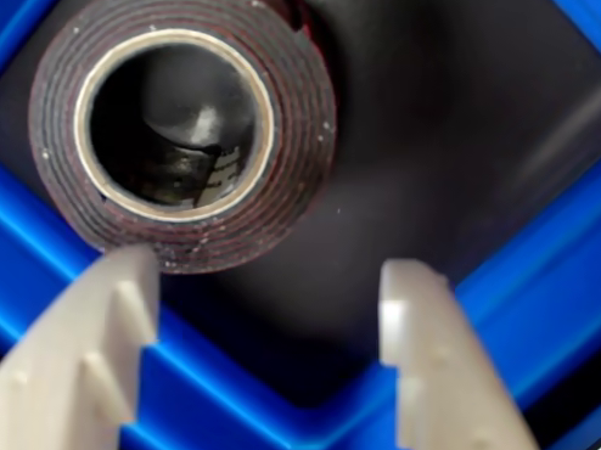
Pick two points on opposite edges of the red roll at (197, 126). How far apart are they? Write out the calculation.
Physical span: about 11.5 cm
Opposite edges: (38, 68), (327, 174)
Apparent span = sqrt((327 - 38)^2 + (174 - 68)^2) = 308 px
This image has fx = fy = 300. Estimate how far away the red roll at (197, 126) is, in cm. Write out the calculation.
Depth = focal length * physical span / apparent span = 300 * 11.5 / 308 = 11.2 cm
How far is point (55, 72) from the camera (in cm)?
11.0
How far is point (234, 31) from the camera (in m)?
0.106
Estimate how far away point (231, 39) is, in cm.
10.6
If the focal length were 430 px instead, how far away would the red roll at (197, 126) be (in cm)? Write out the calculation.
Depth = focal length * physical span / apparent span = 430 * 11.5 / 308 = 16.1 cm
